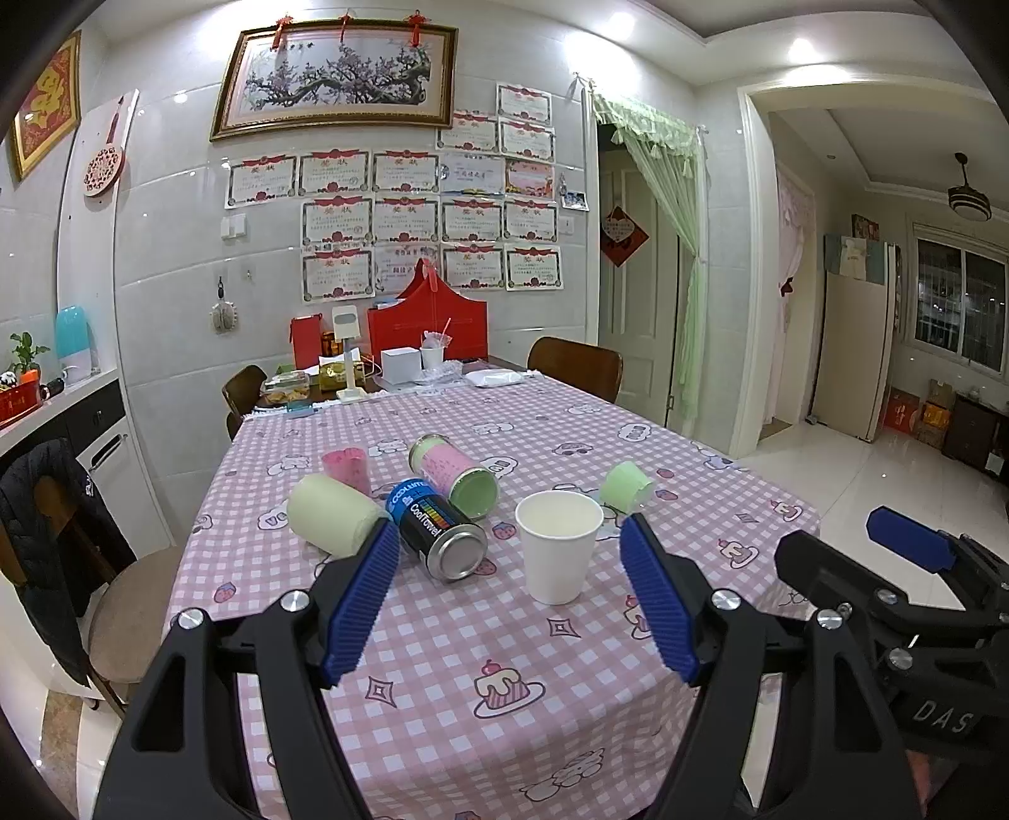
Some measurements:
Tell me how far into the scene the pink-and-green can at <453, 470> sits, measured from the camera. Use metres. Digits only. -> 0.44
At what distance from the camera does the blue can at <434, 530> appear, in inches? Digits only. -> 13
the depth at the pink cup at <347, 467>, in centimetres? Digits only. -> 45
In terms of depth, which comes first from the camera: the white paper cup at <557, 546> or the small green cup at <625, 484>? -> white paper cup
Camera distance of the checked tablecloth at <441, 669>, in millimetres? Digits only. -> 254
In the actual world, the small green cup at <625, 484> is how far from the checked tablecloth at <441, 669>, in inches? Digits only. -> 11
